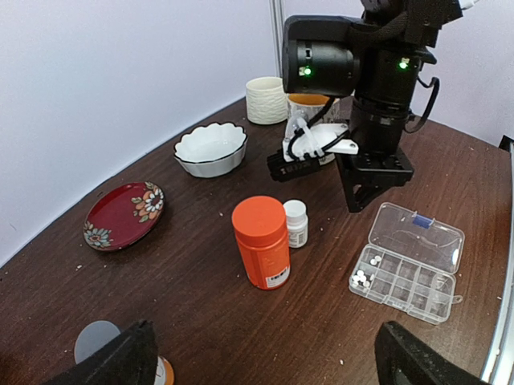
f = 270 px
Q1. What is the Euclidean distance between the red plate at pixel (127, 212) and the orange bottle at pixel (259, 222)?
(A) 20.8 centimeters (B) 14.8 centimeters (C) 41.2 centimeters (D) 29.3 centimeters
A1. D

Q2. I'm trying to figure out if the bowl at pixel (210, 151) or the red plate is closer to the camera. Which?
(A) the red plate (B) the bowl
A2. A

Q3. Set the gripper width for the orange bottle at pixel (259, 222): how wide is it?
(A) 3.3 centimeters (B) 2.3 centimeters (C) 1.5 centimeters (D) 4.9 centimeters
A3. D

